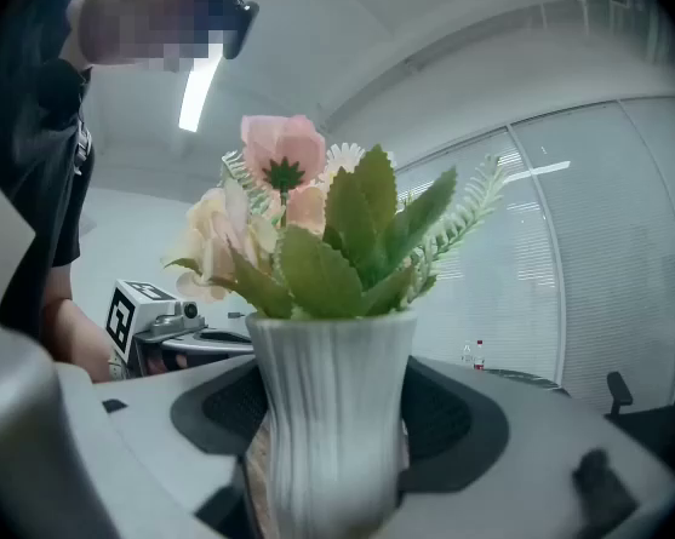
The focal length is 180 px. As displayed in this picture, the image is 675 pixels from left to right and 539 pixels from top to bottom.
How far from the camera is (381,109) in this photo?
67.34 inches

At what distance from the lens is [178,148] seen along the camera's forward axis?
188.5 centimetres

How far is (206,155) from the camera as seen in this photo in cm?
221.4

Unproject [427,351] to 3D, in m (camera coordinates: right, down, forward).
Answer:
(0.703, 0.644, 1.292)

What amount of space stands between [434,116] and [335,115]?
1.353 m

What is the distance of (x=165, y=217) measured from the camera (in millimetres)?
1939

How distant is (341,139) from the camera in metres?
2.163

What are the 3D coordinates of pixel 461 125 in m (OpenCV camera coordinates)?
(1.053, -1.204, 1.130)

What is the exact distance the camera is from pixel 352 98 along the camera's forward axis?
1.798 metres

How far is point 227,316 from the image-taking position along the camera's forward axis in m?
2.218

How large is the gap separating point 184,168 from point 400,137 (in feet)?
10.210

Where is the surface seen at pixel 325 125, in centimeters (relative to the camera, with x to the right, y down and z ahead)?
(-15.5, -202.2, 216.0)

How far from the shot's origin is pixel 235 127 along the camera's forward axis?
1903 millimetres

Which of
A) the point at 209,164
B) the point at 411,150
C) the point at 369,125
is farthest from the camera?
the point at 209,164

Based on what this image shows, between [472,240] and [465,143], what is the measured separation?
2.659 ft

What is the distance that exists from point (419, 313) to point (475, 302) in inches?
16.85

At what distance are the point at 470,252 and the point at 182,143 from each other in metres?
3.701

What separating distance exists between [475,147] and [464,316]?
1.309 meters

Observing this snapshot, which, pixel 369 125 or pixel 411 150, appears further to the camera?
pixel 369 125

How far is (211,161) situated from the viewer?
7.672 ft

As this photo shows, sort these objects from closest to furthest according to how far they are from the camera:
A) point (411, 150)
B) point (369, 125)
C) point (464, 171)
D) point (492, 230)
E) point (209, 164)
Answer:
point (492, 230), point (464, 171), point (411, 150), point (369, 125), point (209, 164)

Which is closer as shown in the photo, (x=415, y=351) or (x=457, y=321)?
(x=457, y=321)

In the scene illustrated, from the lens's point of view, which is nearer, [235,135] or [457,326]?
[457,326]
